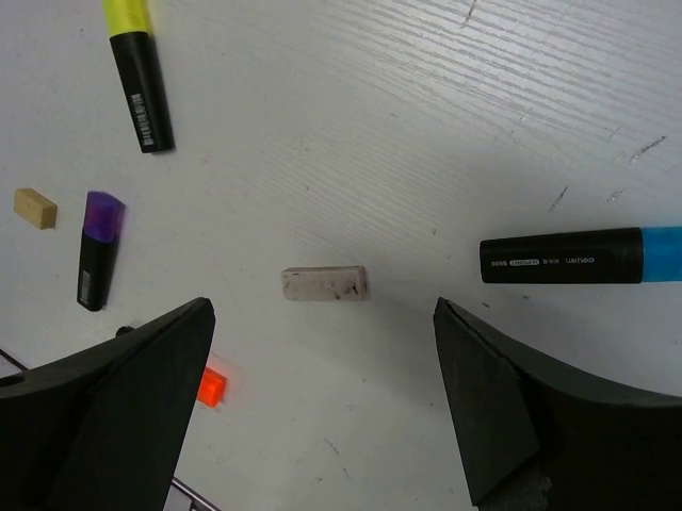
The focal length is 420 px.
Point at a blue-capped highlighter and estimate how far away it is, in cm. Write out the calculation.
Pixel: (614, 256)
Edge pixels: (580, 232), (581, 282)
Span in the image = sqrt((581 - 580)^2 + (282 - 232)^2) = 50 px
Actual span: about 2.5 cm
Depth = focal length * actual span / span in the image = 420 * 2.5 / 50 = 21.0 cm
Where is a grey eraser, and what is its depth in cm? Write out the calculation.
Pixel: (333, 282)
Edge pixels: (282, 283), (367, 283)
Span in the image = 367 - 282 = 85 px
Actual span: about 5.5 cm
Depth = focal length * actual span / span in the image = 420 * 5.5 / 85 = 27.2 cm
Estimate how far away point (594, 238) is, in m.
0.20
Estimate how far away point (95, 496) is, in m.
0.08
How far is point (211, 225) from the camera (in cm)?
29.3
